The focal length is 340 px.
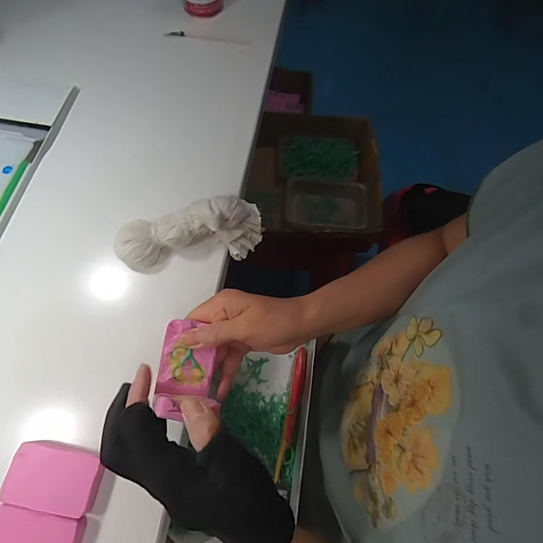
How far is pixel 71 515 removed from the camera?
0.922 feet

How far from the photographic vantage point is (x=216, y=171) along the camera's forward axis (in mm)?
788

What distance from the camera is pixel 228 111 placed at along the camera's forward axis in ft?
2.23

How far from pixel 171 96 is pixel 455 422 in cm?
66.9

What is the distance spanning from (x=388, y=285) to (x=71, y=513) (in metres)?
0.34

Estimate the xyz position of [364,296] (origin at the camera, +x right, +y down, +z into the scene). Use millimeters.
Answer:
(91, 24, 335)

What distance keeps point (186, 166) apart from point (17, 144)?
0.36m

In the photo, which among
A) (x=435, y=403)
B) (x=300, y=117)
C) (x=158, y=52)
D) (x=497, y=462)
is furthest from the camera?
(x=300, y=117)

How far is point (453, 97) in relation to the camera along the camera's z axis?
1139 millimetres

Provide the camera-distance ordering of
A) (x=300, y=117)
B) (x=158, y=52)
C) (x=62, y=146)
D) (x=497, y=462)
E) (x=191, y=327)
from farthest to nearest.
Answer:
(x=300, y=117) > (x=62, y=146) > (x=158, y=52) > (x=191, y=327) > (x=497, y=462)

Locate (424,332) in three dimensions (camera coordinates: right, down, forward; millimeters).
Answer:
(114, 46, 256)

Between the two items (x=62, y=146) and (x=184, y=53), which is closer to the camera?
(x=184, y=53)

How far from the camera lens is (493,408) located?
19.2 cm

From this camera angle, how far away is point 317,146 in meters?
0.74

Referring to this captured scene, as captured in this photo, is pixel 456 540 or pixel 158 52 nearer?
pixel 456 540

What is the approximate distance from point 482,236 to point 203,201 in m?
0.26

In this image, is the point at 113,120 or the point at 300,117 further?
the point at 300,117

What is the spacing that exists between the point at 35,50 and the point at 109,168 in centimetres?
21.3

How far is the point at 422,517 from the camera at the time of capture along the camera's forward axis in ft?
0.66

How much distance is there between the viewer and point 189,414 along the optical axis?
0.735 ft

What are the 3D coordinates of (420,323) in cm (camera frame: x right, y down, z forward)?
(11.3, 3.9, 26.1)

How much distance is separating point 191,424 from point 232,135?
2.110ft

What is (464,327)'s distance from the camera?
0.23m
